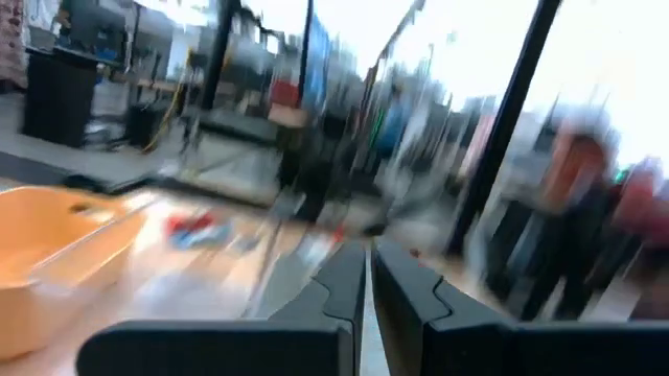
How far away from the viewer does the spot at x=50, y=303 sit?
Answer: ~27.6cm
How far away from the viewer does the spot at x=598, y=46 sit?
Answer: ~259.1cm
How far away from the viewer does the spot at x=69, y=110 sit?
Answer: ~367.5cm
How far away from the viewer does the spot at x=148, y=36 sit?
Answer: ~386.7cm
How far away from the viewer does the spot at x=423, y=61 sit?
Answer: ~306.9cm
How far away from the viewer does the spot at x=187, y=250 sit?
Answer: ~52.7cm
